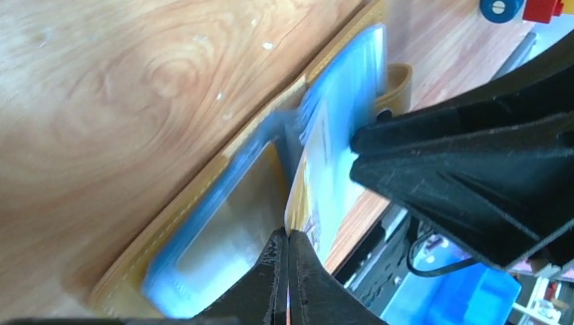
Range to point (160, 294)?
Answer: Maybe 12.9 cm.
Range to point (274, 305)?
Answer: Maybe 8.3 cm.
Range to point (95, 156)?
Answer: Maybe 10.3 cm.
Range to point (430, 256)?
Answer: Maybe 44.4 cm.
